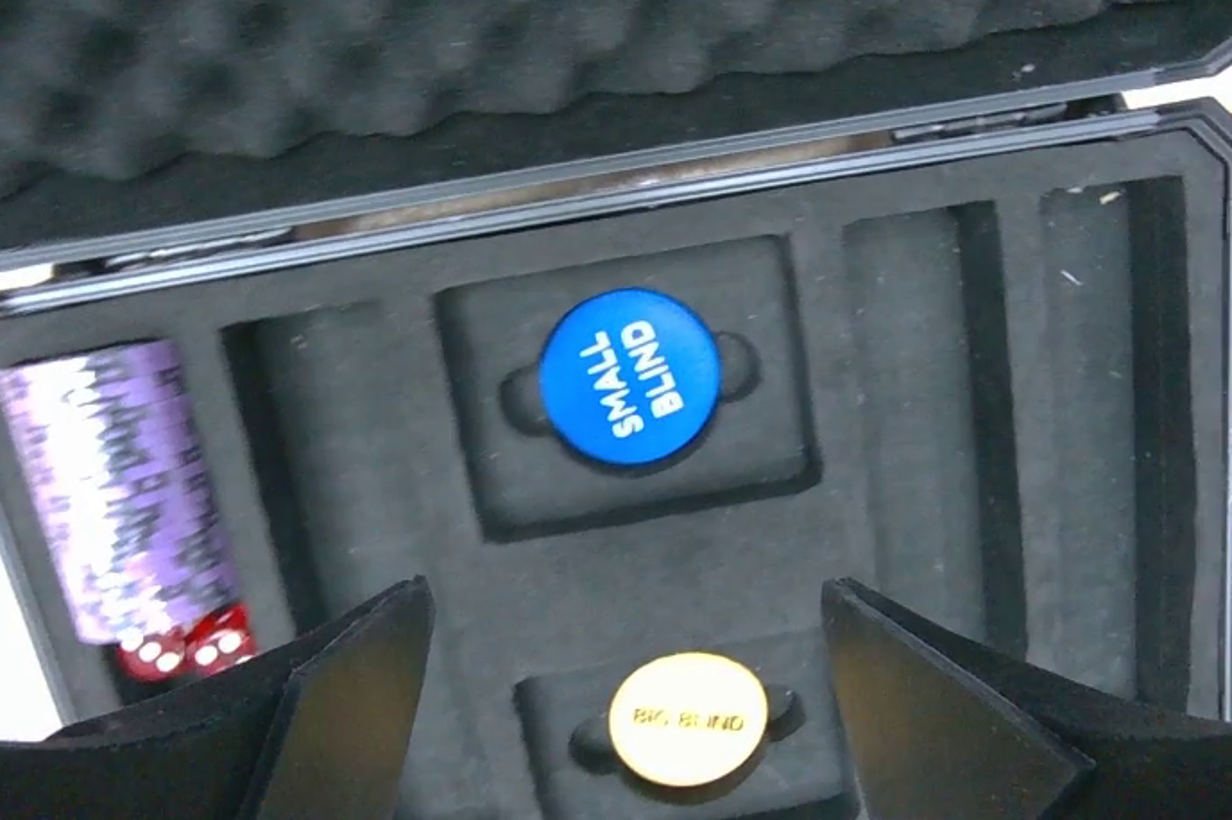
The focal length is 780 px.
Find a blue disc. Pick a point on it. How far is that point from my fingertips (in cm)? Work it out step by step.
Where the fingertips would meet: pixel (626, 591), depth ~ 14.6 cm
Blue disc: pixel (633, 355), depth ~ 20.9 cm
Ahead = object depth - fingertip depth = 20.9 - 14.6 = 6.3 cm
Right of the fingertips ~ 0.1 cm
Down from the fingertips ~ -4.8 cm
Distance = sqrt(ahead**2 + right**2 + down**2) = sqrt(6.3**2 + 0.1**2 + (-4.8)**2) = 7.9 cm
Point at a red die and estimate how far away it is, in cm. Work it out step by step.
Pixel: (221, 641)
Edges: (187, 654), (248, 628)
Apparent span = sqrt((248 - 187)**2 + (654 - 628)**2) = 66 px
Physical span ~ 1.7 cm
Depth = focal length * physical span / apparent span = 780 * 1.7 / 66 = 20.1 cm
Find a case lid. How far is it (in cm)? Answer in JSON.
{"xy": [196, 104], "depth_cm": 17.7}
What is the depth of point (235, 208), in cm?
17.9
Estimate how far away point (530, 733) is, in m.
0.225
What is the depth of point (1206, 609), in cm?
23.6
